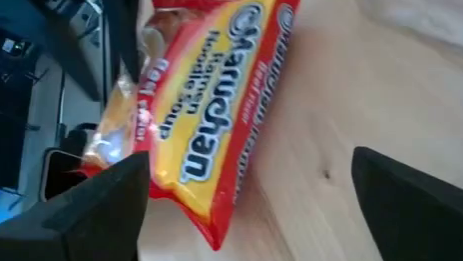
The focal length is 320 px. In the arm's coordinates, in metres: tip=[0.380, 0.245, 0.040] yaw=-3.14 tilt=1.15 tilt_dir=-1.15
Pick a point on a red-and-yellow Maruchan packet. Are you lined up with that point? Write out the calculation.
Red-and-yellow Maruchan packet: pixel (208, 84)
Going straight down, the gripper lands at: (319, 201)
Offset right in the image ≈ -0.036 m
Offset up in the image ≈ 0.063 m
Image right, in the arm's axes = (cos(yaw), sin(yaw)) = (cos(-3.14), sin(-3.14)) = (-1.000, -0.002)
Image up, in the arm's axes = (-sin(yaw), cos(yaw)) = (0.002, -1.000)
Move = offset right × image right + offset up × image up = -0.036 × (-1.000, -0.002) + 0.063 × (0.002, -1.000) = (0.036, -0.063) m
Target = tip + move = (0.380, 0.245) + (0.036, -0.063) = (0.416, 0.182) m
Length of the move = √(0.036² + (-0.063)²) = 0.073 m
Lined up (within 0.02 m)? 0.073 ≥ 0.02, so no
